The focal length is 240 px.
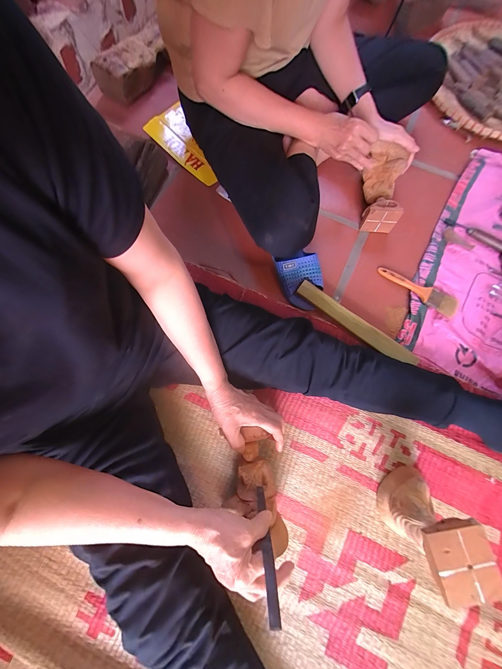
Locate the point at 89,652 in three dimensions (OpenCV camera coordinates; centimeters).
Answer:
(-25.8, 50.8, 38.8)

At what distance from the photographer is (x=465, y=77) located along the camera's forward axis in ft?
2.139

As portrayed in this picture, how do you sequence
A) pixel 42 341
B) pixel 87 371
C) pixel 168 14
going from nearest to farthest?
pixel 42 341 → pixel 87 371 → pixel 168 14

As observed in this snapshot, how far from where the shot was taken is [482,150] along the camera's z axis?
24.79 inches

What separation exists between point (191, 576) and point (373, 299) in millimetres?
593

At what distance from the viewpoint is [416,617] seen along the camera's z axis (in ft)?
1.317

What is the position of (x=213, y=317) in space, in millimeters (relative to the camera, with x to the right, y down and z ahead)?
(-65, -30, 419)

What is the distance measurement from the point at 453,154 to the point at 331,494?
0.860m

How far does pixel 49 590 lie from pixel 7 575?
0.077m

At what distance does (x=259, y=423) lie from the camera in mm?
392

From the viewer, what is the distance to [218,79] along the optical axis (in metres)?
0.411

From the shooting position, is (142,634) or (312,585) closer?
(142,634)

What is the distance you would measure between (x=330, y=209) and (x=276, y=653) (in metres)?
0.878

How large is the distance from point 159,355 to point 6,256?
282 millimetres

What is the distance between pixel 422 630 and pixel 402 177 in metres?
0.946

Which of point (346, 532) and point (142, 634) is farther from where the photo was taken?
point (346, 532)

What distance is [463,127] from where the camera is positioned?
2.088ft

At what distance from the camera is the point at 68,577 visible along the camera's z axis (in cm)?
41.6

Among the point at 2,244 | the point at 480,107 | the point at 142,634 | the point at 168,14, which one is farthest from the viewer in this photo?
the point at 480,107

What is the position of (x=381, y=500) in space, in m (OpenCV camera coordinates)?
(0.234, 0.299, 0.437)

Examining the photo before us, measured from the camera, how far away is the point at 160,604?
1.065 ft

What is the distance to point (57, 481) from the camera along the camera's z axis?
0.924 feet

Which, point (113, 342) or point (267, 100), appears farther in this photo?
point (267, 100)
